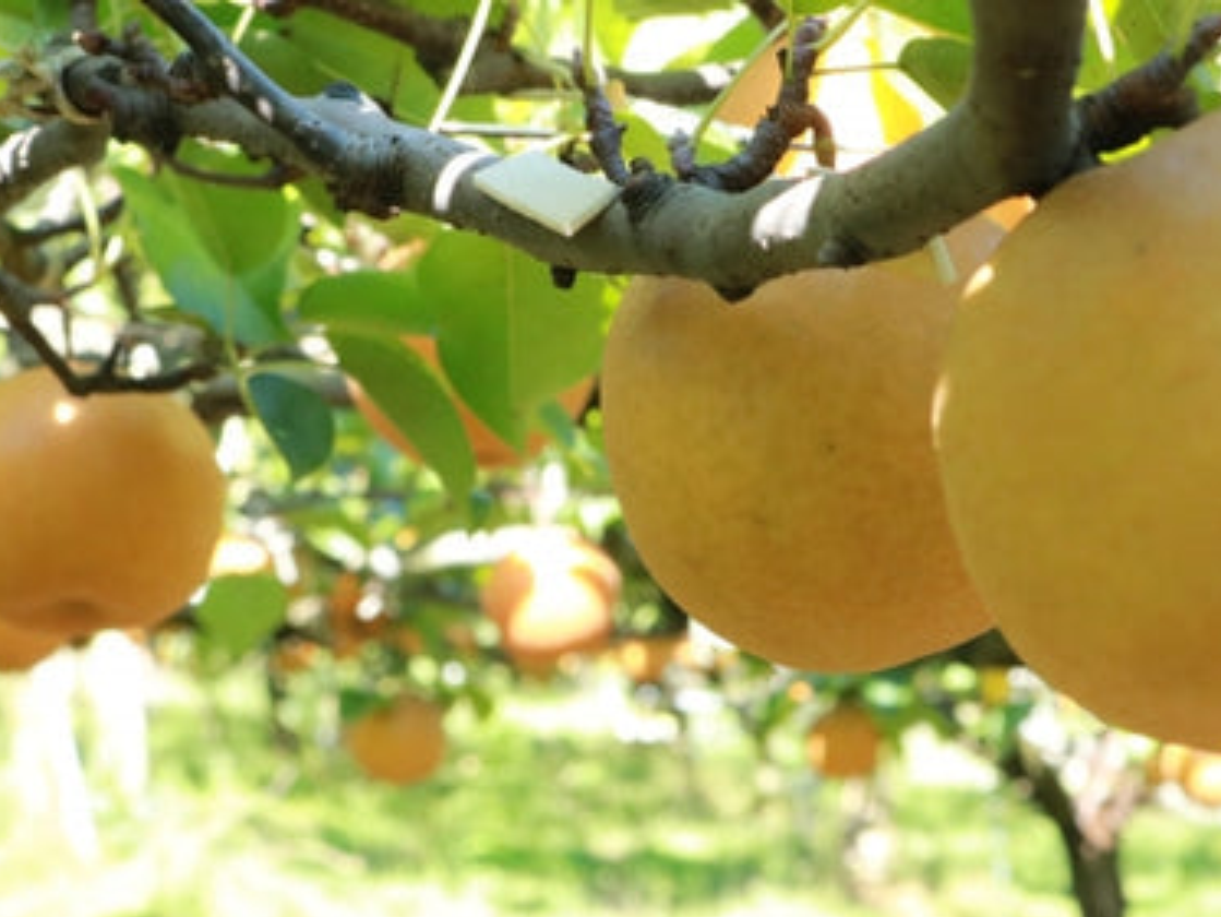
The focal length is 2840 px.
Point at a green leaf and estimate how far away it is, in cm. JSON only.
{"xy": [509, 329], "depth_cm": 85.8}
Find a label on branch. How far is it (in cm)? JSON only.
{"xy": [548, 191], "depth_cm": 58.0}
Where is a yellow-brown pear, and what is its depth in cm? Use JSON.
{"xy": [793, 460], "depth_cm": 60.2}
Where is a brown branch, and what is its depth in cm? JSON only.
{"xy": [1150, 93], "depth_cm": 51.4}
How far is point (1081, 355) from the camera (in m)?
0.49
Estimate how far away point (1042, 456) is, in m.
0.49
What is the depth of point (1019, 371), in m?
0.50
